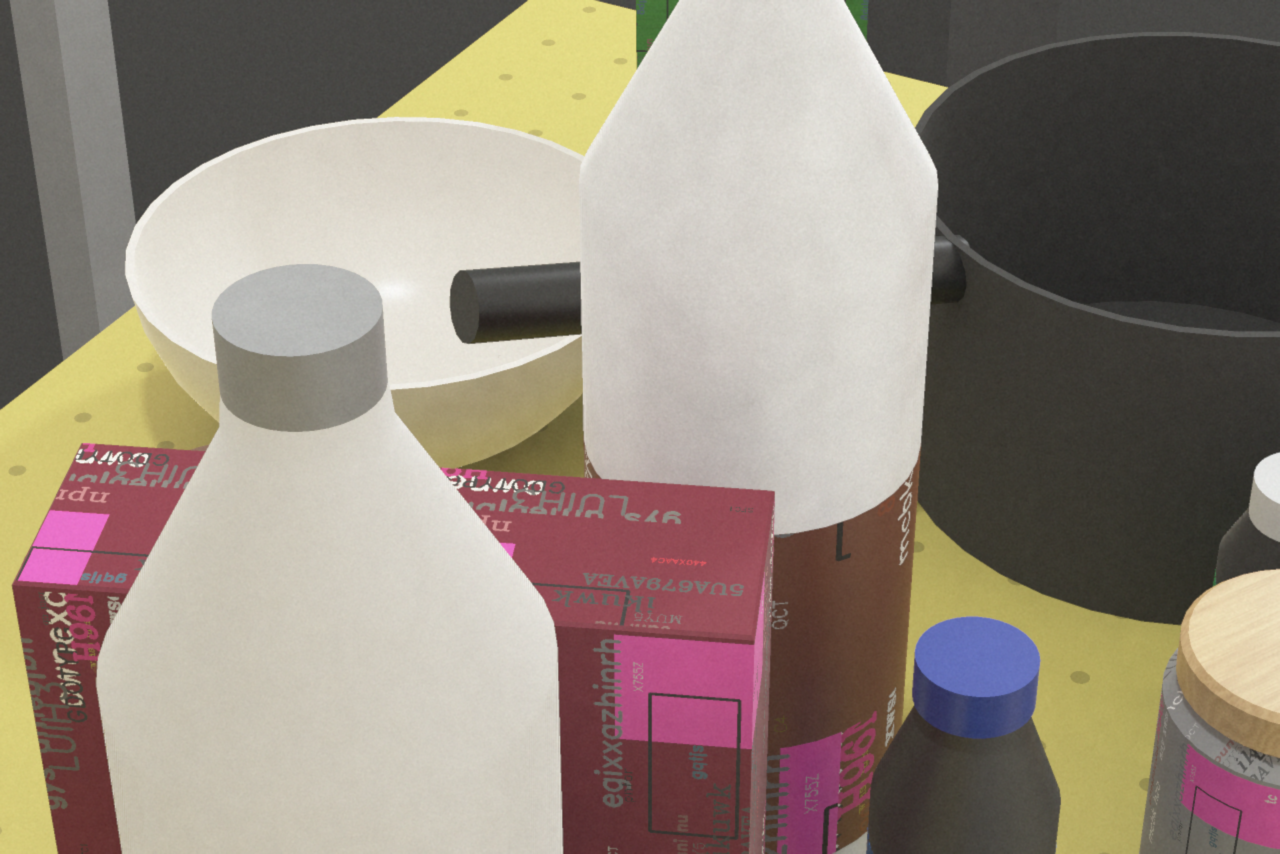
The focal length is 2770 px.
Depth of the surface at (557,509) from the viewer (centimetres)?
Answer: 63.4
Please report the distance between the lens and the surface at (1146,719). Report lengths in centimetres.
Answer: 86.6
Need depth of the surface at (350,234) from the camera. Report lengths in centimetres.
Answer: 104.6
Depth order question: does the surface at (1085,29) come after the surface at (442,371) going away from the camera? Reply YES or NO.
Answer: YES
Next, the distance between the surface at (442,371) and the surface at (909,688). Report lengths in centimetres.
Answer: 23.5
